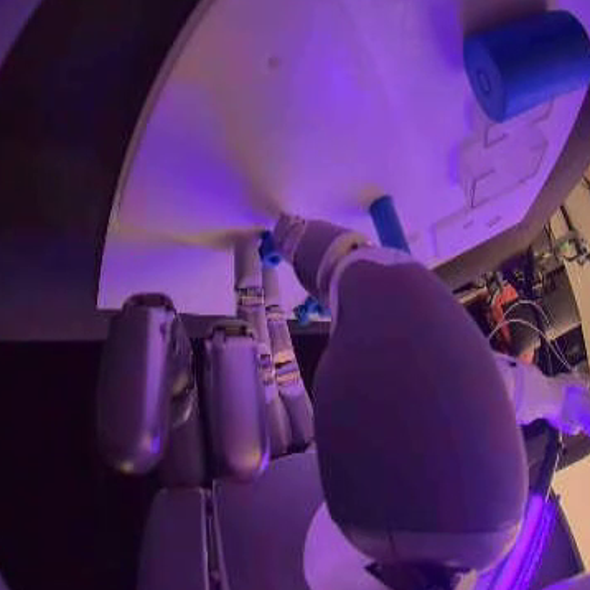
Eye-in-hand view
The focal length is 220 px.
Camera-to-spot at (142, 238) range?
About 11.2 centimetres
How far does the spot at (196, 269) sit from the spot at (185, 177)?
About 7.5 centimetres
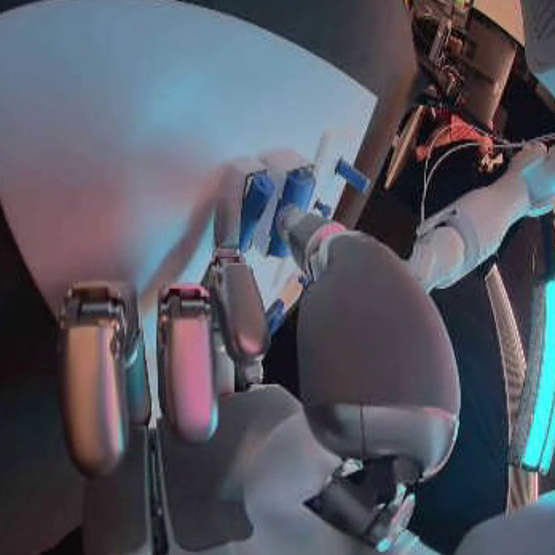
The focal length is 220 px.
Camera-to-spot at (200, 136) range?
About 9.4 centimetres
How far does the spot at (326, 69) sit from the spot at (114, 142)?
About 16.1 centimetres
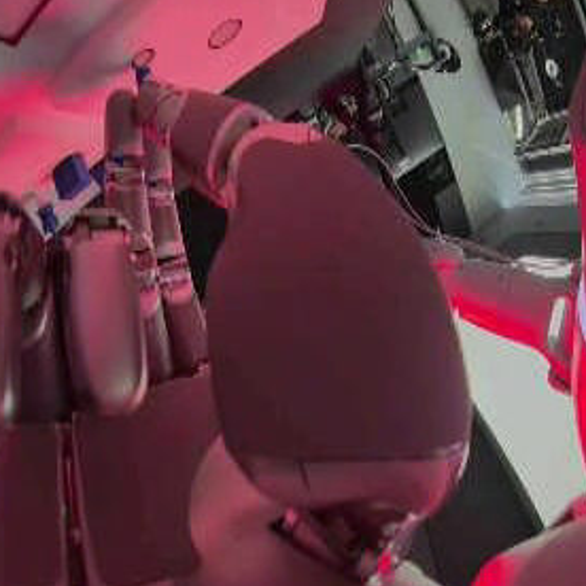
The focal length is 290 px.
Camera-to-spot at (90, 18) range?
About 6.1 centimetres
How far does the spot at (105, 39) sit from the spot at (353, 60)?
About 52.7 centimetres
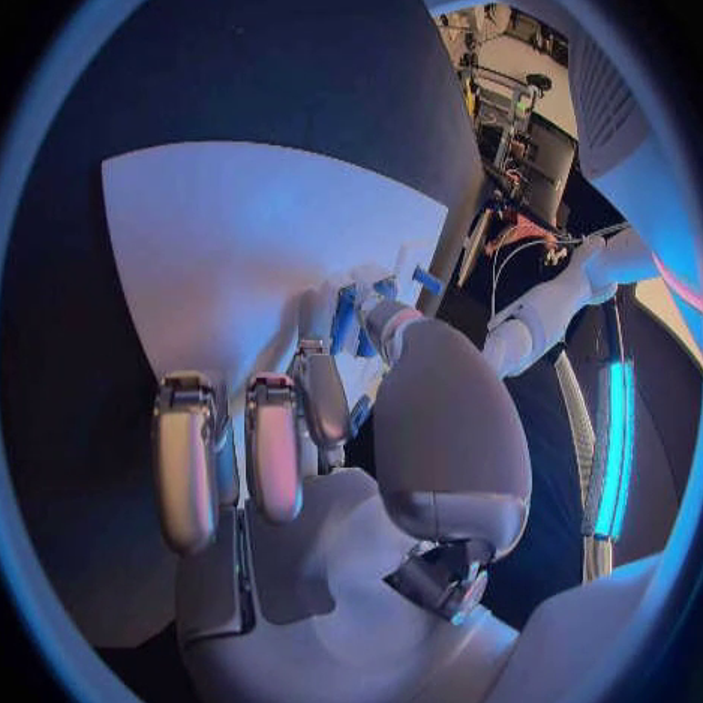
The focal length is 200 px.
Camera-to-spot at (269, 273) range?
About 10.0 centimetres
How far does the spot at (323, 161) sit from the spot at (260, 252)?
About 5.3 centimetres
